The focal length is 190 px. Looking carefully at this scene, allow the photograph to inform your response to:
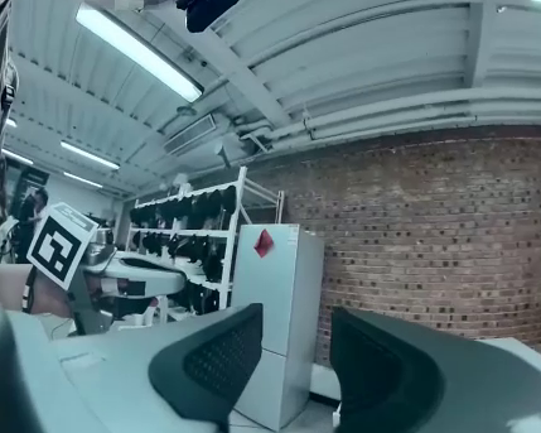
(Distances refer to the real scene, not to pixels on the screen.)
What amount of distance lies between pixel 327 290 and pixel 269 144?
1.622 m

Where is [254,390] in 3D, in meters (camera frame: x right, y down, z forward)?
(-0.158, 1.203, 1.063)

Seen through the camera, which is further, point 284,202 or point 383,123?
point 284,202

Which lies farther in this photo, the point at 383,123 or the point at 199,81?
the point at 199,81

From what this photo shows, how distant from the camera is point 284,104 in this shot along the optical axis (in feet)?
6.152

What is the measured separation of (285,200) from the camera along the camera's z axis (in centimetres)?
204.3

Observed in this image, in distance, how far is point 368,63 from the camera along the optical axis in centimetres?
118.6

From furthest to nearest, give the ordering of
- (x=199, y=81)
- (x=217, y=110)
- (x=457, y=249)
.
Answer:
(x=217, y=110) > (x=199, y=81) > (x=457, y=249)

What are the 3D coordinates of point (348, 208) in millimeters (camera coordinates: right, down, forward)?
(692, -68, 1593)

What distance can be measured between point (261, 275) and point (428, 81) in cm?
214.7

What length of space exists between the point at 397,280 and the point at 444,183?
87.5 centimetres

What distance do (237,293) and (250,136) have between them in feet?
5.106

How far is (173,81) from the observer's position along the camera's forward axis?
1278 millimetres

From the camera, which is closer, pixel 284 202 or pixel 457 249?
pixel 457 249

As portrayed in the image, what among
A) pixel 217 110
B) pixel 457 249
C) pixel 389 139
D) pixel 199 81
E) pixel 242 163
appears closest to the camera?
pixel 457 249

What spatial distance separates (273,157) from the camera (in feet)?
7.671

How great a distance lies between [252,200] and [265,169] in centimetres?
57.4

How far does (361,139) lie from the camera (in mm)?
1671

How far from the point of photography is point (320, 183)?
72.05 inches

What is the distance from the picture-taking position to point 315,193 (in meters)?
1.835

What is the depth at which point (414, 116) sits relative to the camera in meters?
1.152

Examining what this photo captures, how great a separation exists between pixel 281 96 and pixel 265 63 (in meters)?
0.391

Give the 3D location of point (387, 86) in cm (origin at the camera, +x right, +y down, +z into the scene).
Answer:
(103.3, -121.3, 133.5)
